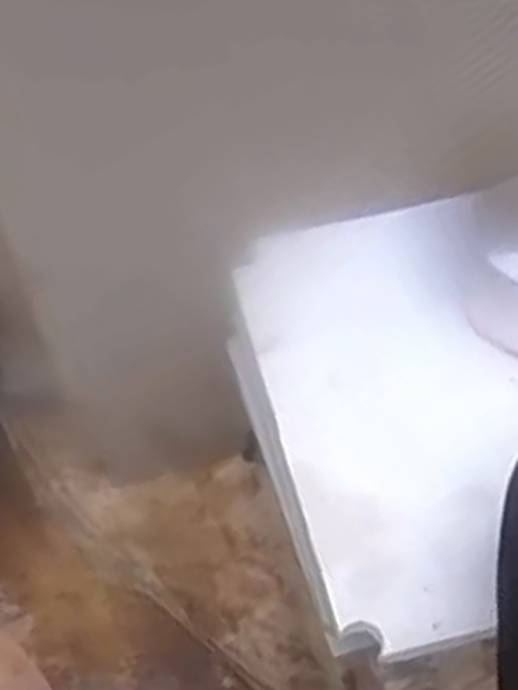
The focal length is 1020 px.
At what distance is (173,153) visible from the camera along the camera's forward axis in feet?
2.517

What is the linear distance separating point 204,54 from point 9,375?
38.5 cm

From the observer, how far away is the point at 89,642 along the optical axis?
0.854m

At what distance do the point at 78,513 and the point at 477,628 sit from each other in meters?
0.444

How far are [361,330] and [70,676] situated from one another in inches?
15.10

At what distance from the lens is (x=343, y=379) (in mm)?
707

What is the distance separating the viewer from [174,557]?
0.898m

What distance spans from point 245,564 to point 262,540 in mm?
27

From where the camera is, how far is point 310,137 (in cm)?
74.6

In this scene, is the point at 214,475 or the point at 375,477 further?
the point at 214,475

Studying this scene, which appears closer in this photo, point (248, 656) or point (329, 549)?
point (329, 549)

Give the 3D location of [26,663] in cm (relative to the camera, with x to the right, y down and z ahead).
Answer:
(-17.7, 24.3, 76.0)

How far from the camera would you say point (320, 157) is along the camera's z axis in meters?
0.754

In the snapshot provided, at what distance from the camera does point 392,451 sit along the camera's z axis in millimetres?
678

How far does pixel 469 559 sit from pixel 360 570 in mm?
70

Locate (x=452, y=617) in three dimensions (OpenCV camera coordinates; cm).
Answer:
(11.5, 16.2, 59.2)

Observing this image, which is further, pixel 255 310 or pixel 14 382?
pixel 14 382

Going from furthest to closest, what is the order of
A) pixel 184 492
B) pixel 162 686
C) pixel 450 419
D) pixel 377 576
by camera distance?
pixel 184 492 > pixel 162 686 > pixel 450 419 > pixel 377 576

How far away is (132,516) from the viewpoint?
36.19 inches

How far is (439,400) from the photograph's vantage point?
27.46 inches

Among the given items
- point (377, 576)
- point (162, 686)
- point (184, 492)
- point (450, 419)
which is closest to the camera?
point (377, 576)

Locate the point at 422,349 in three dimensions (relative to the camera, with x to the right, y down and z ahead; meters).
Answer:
(0.115, 0.004, 0.715)

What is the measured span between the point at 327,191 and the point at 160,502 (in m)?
0.333
